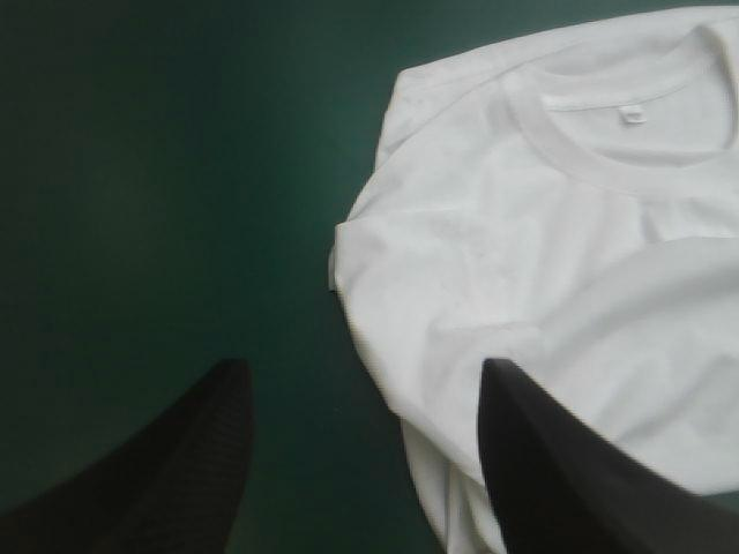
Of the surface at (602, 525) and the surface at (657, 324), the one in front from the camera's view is the surface at (602, 525).
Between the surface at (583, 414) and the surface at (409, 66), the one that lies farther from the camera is the surface at (409, 66).
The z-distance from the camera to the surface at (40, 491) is 345 millimeters.
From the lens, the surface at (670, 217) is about 371 millimeters away.
